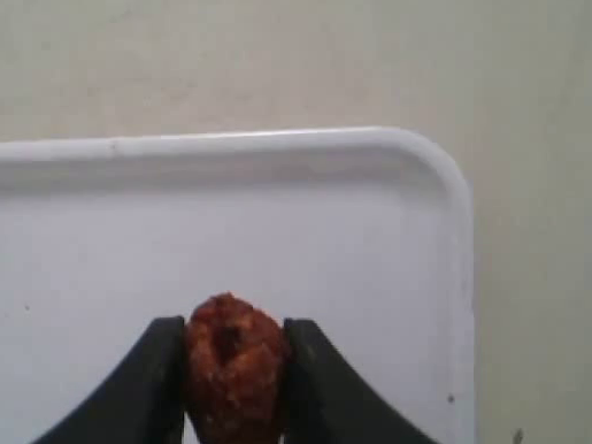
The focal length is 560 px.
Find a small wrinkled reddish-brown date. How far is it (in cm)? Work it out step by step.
Location: (238, 350)
Edges: (186, 381), (279, 381)
Apparent size = 279 - 186 = 93 px
Real size ≈ 1.7 cm
Depth = focal length × real size / apparent size = 560 × 1.7 / 93 = 10.2 cm
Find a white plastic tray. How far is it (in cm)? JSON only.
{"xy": [23, 260], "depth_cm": 20.6}
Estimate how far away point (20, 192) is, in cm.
20.1
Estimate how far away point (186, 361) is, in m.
0.104
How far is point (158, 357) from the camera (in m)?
0.096
